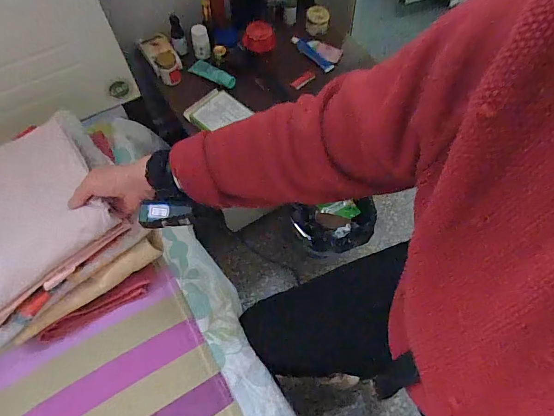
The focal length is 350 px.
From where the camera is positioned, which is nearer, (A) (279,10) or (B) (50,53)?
(B) (50,53)

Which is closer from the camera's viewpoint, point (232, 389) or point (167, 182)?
point (167, 182)

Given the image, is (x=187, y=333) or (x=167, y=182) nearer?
(x=167, y=182)

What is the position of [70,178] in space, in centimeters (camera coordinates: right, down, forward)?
(-28.8, -4.1, 49.3)

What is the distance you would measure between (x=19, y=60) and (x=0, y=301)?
425 mm

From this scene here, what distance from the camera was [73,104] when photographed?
0.709 meters

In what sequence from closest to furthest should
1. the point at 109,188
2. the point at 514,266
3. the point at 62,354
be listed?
the point at 514,266
the point at 109,188
the point at 62,354

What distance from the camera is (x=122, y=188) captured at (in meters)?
0.452

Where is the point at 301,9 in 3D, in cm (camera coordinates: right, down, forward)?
(6.0, -49.1, 87.3)

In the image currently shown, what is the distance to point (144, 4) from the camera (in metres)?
0.881

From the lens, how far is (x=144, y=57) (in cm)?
83.3

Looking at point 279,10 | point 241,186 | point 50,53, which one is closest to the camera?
point 241,186

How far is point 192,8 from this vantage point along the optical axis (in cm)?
90.4

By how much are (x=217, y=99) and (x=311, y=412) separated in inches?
33.15

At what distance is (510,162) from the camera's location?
0.188 meters

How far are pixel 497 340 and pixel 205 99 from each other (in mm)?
697

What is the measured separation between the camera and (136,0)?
34.07 inches

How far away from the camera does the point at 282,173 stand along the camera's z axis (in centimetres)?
37.6

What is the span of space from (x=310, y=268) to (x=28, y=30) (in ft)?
2.907

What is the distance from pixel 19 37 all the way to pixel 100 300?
1.558ft

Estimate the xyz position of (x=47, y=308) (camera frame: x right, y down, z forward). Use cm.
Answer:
(-30.8, 13.5, 47.6)

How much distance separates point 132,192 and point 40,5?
16.48 inches

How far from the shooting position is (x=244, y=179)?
1.320 ft
